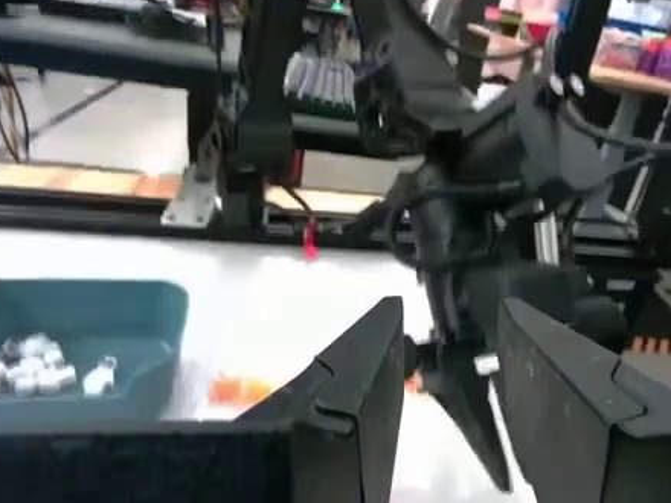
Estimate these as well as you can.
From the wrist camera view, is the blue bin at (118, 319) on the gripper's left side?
Yes.
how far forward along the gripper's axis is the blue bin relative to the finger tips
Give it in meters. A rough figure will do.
That'd be 0.25 m.
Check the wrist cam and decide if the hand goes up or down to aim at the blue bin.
That's a move down.
